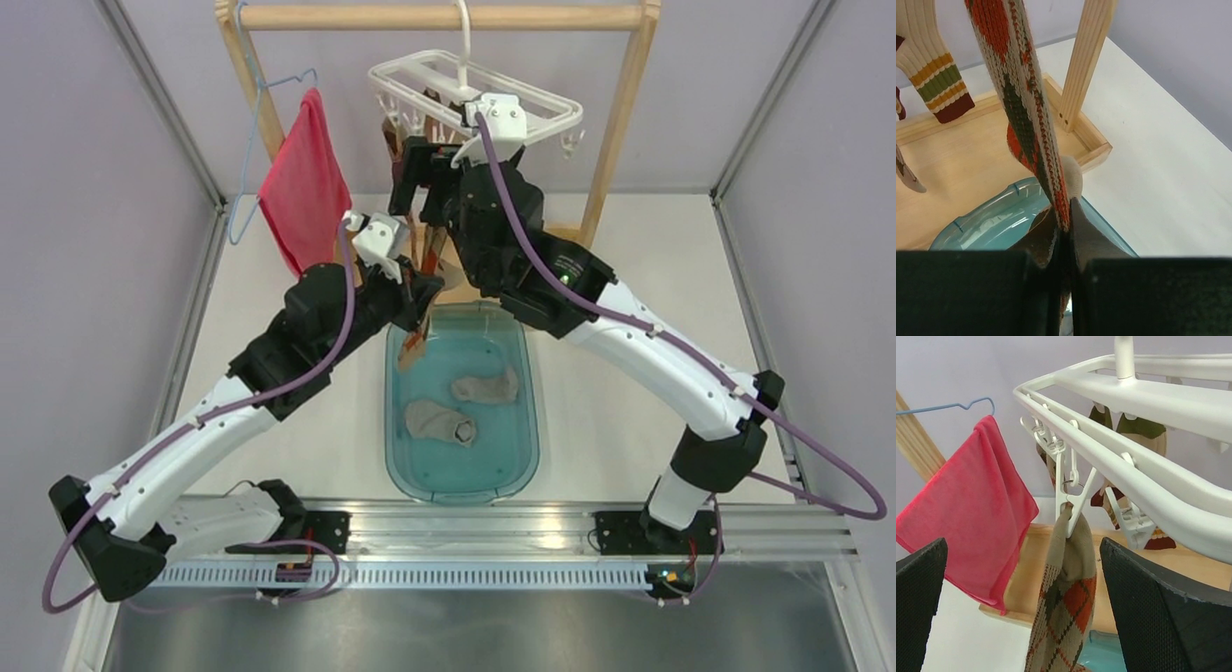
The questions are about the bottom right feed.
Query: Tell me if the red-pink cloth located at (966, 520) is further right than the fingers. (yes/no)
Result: No.
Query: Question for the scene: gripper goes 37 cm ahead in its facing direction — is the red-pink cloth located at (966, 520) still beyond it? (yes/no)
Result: No.
